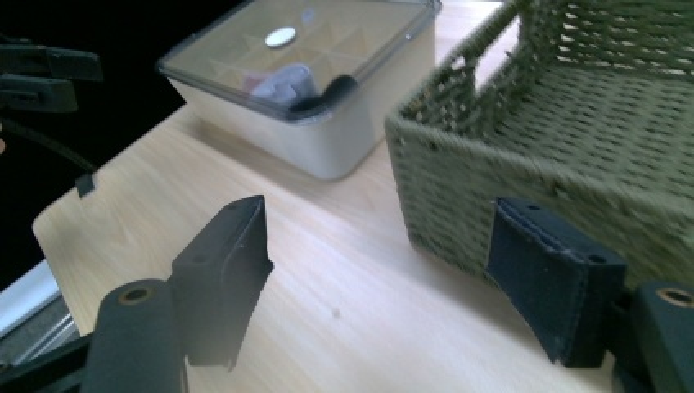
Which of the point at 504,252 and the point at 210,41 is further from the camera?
the point at 210,41

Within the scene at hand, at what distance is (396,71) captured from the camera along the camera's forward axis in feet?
1.055

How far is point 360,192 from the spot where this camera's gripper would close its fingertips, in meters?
0.208

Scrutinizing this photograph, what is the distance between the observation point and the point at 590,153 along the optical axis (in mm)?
276

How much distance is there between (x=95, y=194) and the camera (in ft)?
1.419

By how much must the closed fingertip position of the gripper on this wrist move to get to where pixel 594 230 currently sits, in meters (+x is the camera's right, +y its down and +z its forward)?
(0.094, 0.008, 0.033)

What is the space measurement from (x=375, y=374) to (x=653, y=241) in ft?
0.533

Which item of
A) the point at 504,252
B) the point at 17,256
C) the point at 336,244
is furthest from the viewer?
the point at 17,256

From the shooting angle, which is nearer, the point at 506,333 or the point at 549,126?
the point at 506,333

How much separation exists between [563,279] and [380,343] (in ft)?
0.604

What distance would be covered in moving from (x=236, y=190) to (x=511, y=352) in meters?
0.281

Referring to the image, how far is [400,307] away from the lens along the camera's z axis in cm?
24.4

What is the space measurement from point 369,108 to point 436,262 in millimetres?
144

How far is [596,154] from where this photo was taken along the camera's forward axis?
0.897 ft

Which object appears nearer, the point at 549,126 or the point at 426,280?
the point at 426,280

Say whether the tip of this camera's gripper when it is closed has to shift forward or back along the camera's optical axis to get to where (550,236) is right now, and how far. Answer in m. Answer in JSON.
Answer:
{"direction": "back", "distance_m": 0.038}

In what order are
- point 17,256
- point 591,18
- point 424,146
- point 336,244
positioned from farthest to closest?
1. point 17,256
2. point 591,18
3. point 336,244
4. point 424,146

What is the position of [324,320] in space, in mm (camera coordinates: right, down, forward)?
(-15, 89, 253)

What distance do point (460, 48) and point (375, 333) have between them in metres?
0.191

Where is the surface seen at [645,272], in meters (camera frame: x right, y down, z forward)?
(0.122, 0.032, 0.144)

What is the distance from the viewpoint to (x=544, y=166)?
14.3 centimetres

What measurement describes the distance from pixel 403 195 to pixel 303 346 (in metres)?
0.125

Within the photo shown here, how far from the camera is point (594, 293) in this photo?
0.213 feet

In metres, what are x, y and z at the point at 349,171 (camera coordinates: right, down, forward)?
(0.003, -0.022, 0.332)

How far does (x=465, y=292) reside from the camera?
0.238 metres

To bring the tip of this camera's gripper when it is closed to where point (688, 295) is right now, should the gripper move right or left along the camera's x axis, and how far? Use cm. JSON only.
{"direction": "right", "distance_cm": 5.0}

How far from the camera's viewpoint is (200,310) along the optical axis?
6.9 centimetres
